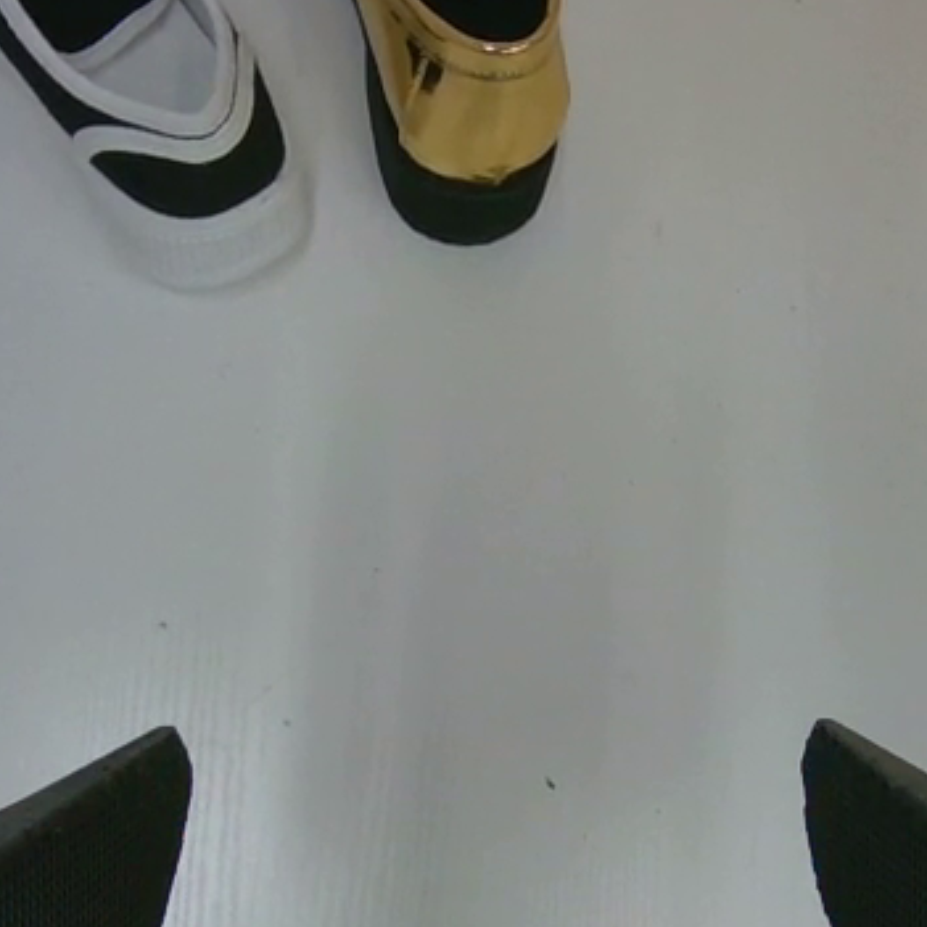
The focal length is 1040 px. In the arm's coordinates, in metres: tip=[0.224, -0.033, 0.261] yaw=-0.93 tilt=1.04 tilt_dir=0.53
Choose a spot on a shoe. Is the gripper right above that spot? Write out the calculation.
Shoe: pixel (468, 93)
Going straight down, the gripper lands at: (376, 761)
Gap right in the picture ~ 0.024 m
Gap up in the picture ~ 0.229 m
Picture right, in the arm's axes = (cos(yaw), sin(yaw)) = (cos(-0.93), sin(-0.93)) = (0.598, -0.802)
Picture up, in the arm's axes = (-sin(yaw), cos(yaw)) = (0.802, 0.598)
Move = gap right * picture right + gap up * picture up = 0.024 * (0.598, -0.802) + 0.229 * (0.802, 0.598) = (0.198, 0.118) m
Target = tip + move = (0.224, -0.033) + (0.198, 0.118) = (0.422, 0.085) m
Distance to move = sqrt(0.198**2 + 0.118**2) = 0.230 m
Lined up (within 0.02 m)? 0.230 >= 0.02, so no
